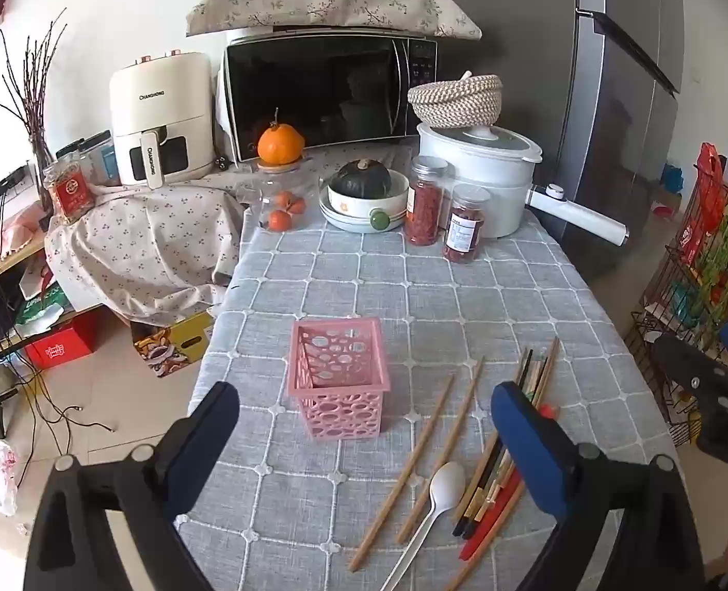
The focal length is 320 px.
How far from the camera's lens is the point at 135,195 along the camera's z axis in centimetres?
50.7

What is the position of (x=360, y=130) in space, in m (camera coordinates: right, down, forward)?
(-0.007, -0.355, 0.616)

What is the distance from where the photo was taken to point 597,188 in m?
0.572

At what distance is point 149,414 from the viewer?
23.33 inches

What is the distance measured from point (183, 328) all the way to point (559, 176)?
36.07 inches

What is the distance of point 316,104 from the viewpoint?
53.9 cm

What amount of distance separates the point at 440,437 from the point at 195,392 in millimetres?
281

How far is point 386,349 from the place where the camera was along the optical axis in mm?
373

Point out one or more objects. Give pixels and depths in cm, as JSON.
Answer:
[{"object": "white electric pot", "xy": [473, 180], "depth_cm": 46.1}, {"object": "pink perforated utensil holder", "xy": [338, 378], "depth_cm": 32.3}, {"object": "white plastic spoon", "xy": [437, 508], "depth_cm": 22.5}, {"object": "squash", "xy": [365, 193], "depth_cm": 52.0}]

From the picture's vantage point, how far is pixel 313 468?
26.4cm

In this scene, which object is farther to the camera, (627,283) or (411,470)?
(627,283)

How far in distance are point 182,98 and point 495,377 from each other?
70.9cm

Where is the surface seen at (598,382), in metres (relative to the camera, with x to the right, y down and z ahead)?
(0.302, 0.111, 0.316)

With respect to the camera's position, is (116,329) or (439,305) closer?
(439,305)

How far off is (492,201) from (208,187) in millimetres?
539

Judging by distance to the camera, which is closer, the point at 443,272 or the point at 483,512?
the point at 483,512

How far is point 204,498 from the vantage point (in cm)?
22.7

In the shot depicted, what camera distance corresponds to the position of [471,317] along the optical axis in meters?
0.411
